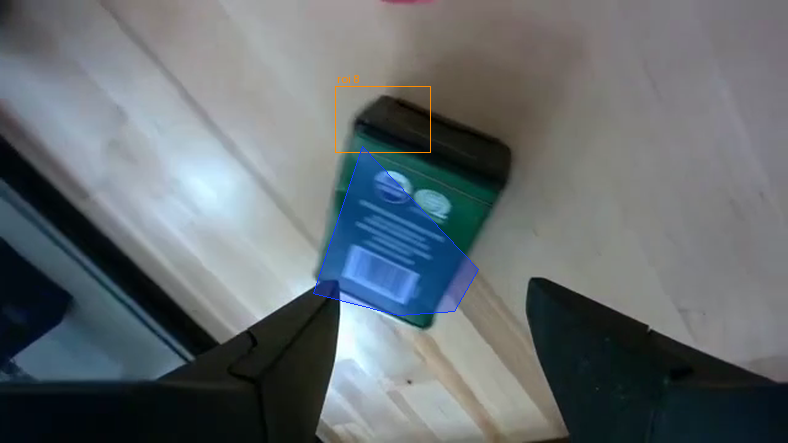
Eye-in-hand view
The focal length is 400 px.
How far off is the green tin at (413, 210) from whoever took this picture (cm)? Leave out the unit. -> 14.7
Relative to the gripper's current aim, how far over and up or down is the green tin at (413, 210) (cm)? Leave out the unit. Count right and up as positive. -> -0.5, 1.0
